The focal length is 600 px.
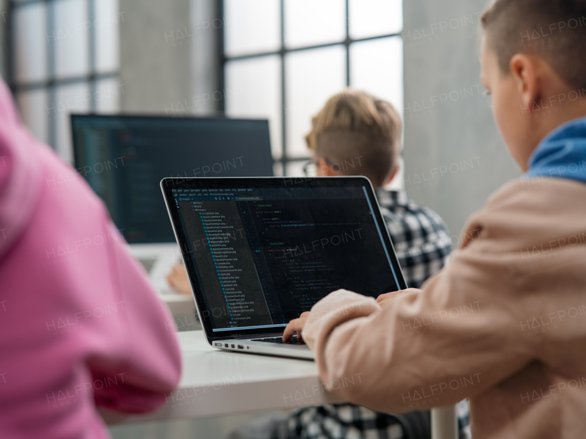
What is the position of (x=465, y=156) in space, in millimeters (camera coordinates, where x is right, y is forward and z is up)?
(615, 2164, 224)

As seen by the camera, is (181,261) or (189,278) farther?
(181,261)

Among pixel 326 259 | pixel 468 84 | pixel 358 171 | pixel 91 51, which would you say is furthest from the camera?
pixel 91 51

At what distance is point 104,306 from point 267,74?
2.80 m

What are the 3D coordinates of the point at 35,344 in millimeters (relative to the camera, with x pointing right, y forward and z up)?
(-186, 433, -91)

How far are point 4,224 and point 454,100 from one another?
1991 mm

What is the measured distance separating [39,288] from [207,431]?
225 centimetres

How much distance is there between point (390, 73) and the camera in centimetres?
261

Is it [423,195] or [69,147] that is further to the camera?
[69,147]

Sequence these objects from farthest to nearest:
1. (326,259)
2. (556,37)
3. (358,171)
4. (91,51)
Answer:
(91,51) > (358,171) > (326,259) > (556,37)

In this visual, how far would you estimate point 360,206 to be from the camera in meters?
1.02

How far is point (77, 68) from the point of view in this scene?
13.0 feet

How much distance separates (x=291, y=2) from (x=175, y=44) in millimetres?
648

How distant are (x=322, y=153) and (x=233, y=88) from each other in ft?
5.76

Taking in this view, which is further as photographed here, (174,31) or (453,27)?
(174,31)

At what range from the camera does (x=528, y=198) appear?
610 mm

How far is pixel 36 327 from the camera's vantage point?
0.44 metres

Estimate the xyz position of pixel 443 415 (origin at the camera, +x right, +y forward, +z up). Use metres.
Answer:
(0.23, 0.94, -0.30)

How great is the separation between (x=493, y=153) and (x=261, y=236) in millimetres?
1421

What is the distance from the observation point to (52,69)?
4.11 metres

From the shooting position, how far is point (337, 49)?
2839 millimetres

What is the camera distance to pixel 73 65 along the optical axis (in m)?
3.98

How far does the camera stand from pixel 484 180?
2.12 meters
